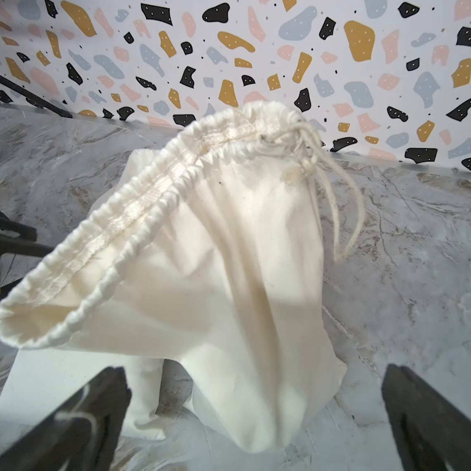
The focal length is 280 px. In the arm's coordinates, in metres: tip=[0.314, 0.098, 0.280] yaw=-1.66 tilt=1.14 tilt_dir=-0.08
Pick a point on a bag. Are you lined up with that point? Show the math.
Bag: pixel (183, 276)
Going straight down, the gripper lands at: (264, 424)
Gap right in the picture ≈ -0.039 m
Gap up in the picture ≈ 0.048 m
Picture right, in the arm's axes = (cos(yaw), sin(yaw)) = (cos(-1.66), sin(-1.66)) = (-0.089, -0.996)
Picture up, in the arm's axes = (-sin(yaw), cos(yaw)) = (0.996, -0.089)
Move = gap right × picture right + gap up × picture up = -0.039 × (-0.089, -0.996) + 0.048 × (0.996, -0.089) = (0.051, 0.035) m
Goal = tip + move = (0.314, 0.098) + (0.051, 0.035) = (0.365, 0.133) m
Distance to move = √(0.051² + 0.035²) = 0.062 m
Lined up (within 0.02 m)? 0.062 ≥ 0.02, so no
